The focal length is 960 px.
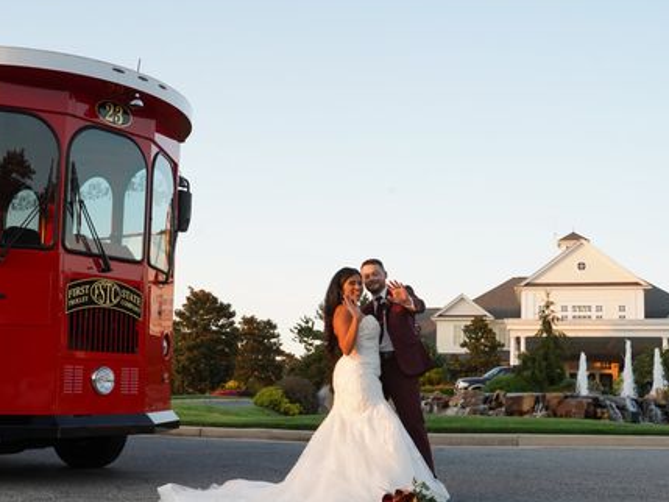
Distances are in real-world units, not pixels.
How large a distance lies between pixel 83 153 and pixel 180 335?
103ft

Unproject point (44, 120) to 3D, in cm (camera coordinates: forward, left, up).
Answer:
(801, 242, 108)

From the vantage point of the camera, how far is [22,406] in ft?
24.8

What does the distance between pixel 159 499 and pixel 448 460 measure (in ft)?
15.7

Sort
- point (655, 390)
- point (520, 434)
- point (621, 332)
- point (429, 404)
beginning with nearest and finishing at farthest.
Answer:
point (520, 434), point (429, 404), point (655, 390), point (621, 332)

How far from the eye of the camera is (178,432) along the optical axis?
15.5m

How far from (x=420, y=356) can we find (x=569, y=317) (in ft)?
174

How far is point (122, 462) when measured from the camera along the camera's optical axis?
10.5 m

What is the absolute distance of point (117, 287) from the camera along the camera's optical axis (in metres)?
8.25

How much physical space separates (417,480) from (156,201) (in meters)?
3.73

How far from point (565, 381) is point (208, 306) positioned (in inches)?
565

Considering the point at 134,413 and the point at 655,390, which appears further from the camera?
the point at 655,390

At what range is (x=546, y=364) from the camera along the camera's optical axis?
107ft

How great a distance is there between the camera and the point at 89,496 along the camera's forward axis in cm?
747

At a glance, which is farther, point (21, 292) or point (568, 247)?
point (568, 247)

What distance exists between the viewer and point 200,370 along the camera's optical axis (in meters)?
38.3

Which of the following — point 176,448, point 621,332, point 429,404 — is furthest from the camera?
point 621,332

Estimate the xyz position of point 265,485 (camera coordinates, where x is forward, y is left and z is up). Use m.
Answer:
(7.38, 0.53, -1.81)

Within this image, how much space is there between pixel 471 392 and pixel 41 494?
22.8 m

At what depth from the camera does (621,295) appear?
2310 inches

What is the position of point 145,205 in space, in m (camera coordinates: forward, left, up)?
(8.74, 1.72, 0.42)

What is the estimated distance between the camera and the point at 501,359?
55499 millimetres

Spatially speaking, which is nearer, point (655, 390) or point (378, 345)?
point (378, 345)
